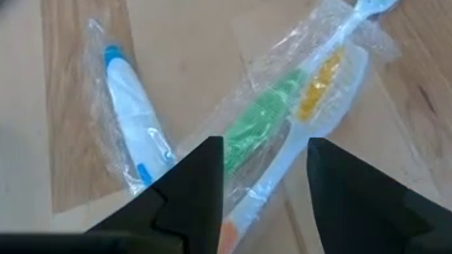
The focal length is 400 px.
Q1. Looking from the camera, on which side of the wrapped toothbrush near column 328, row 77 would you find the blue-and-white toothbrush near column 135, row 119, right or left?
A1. left

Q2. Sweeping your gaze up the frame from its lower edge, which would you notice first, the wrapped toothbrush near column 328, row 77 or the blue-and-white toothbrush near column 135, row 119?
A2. the blue-and-white toothbrush

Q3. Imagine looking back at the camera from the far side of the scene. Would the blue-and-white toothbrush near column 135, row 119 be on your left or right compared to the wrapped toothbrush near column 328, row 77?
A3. right

